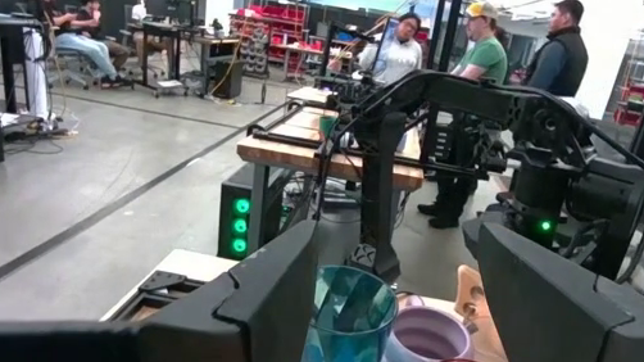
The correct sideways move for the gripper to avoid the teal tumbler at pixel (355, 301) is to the right.
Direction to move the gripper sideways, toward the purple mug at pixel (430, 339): right.
